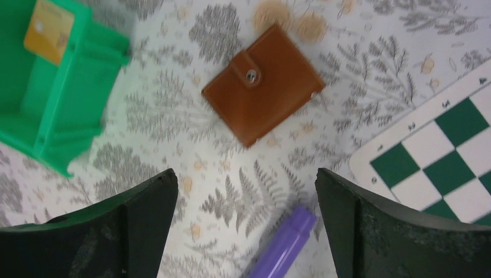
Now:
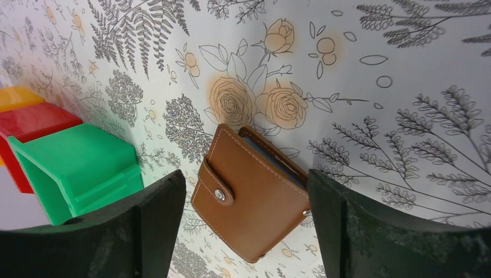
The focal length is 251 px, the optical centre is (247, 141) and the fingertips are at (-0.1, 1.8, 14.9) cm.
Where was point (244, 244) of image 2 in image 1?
[251, 127]
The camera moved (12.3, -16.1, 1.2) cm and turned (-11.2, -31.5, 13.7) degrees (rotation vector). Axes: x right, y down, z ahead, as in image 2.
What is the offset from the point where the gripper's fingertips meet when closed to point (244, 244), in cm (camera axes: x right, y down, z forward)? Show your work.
Match in image 1: (251, 127)
Lens distortion: small
Without the rotation = (251, 127) rotated by (11.2, 31.5, -13.7) degrees = (397, 48)
Shift in y = 48 - 244 = -196 px
Pixels from centre = 48 - 141 = -93 px
Depth = (focal length * move down - pixels from centre * move ahead) / shift = (251 * (-16.1) - (-93) * 1.2) / (-196) = (-4041.1 - (-111.6)) / (-196) = -3929.5 / (-196) = 20.0 cm
Right of the camera = (x - centre x) * depth / focal length = (244 - 247) * 20.0 / 251 = -0.2 cm
Down from the camera = (y - centre y) * depth / focal length = (244 - 141) * 20.0 / 251 = 8.2 cm
From the fingertips = (right, down, depth) - fingertips = (-0.2, 8.2, 20.0) - (-0.1, 1.8, 14.9) = (-0.1, 6.4, 5.1) cm
If I closed now, would that point be between the fingertips? no
